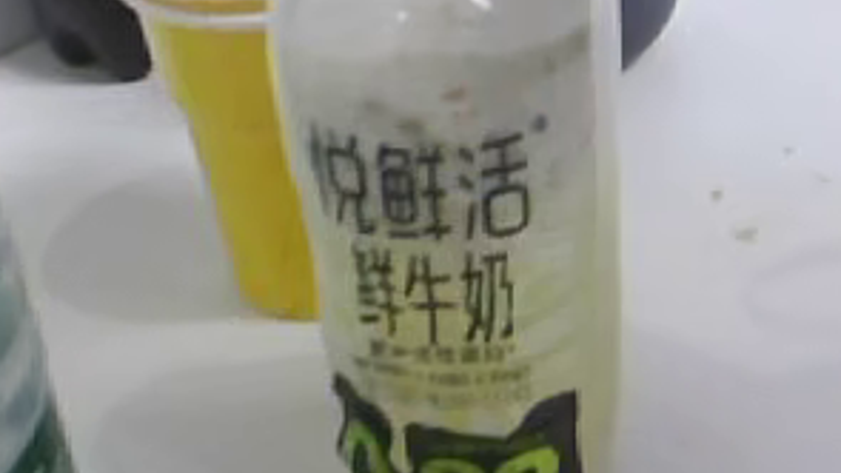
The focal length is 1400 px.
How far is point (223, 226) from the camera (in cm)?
32.2
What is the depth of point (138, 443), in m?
0.290
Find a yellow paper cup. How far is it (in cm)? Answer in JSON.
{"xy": [238, 66], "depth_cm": 28.2}
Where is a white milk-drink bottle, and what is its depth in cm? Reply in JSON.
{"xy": [451, 126], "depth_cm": 19.8}
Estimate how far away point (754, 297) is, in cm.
31.4
